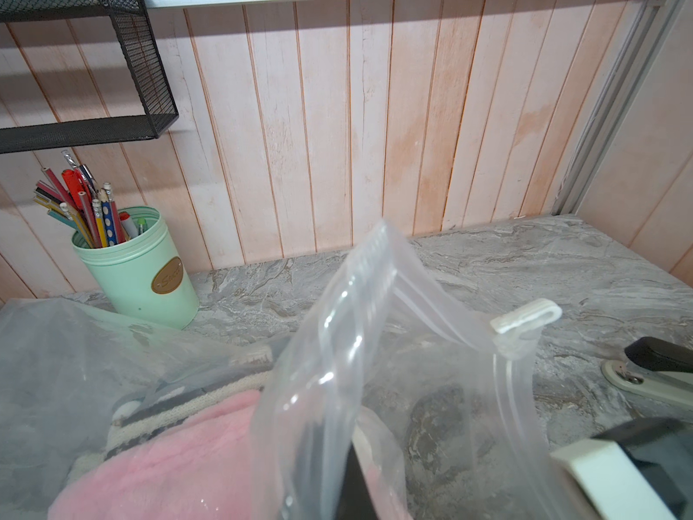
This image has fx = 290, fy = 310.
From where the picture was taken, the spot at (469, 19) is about 439 mm away.
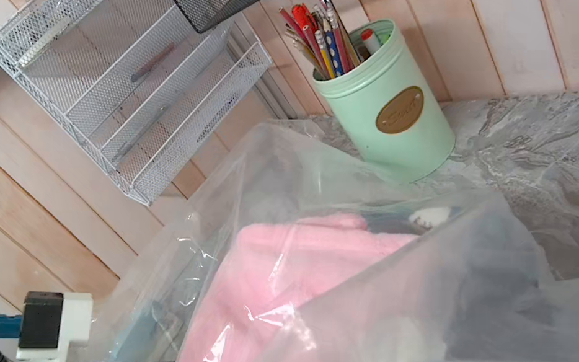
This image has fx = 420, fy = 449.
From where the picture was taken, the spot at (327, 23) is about 449 mm away.
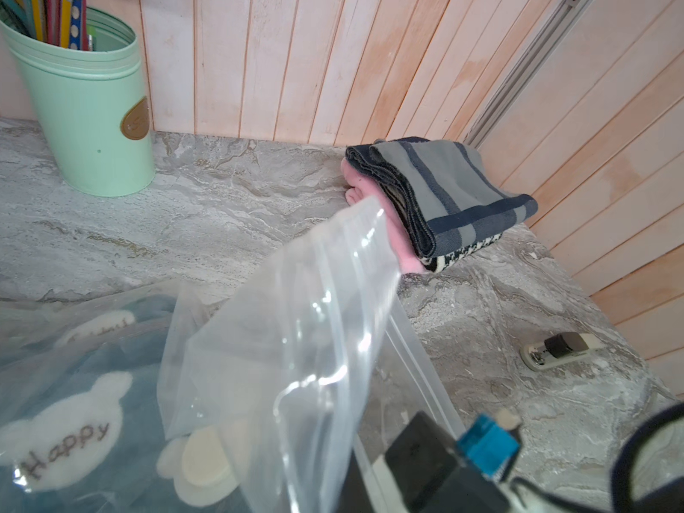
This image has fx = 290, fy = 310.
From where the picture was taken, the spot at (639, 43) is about 554 mm away.
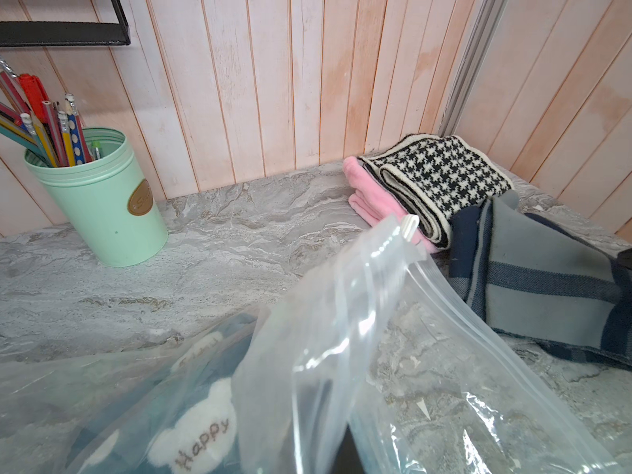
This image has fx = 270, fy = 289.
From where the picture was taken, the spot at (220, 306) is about 353 mm away.
